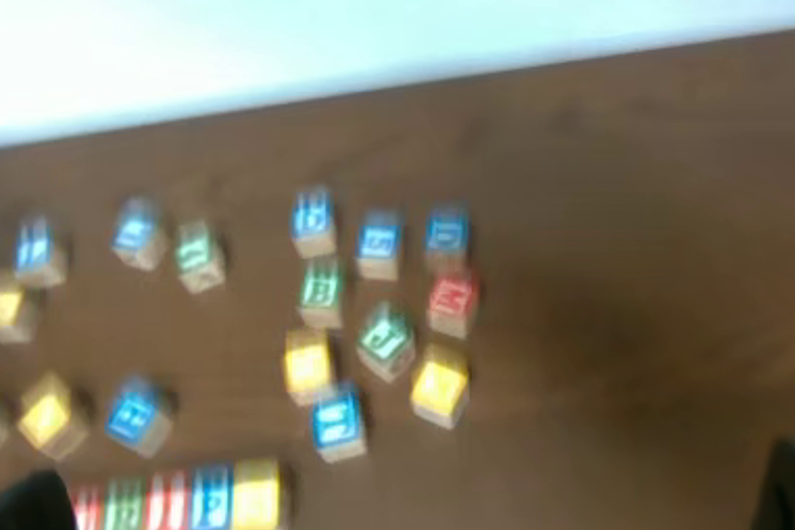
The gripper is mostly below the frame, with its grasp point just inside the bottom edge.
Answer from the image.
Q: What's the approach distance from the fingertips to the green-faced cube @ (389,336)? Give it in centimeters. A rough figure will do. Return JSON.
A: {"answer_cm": 35}
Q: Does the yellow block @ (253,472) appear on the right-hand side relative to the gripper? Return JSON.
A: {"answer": false}
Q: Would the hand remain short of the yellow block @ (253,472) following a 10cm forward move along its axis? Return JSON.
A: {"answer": true}
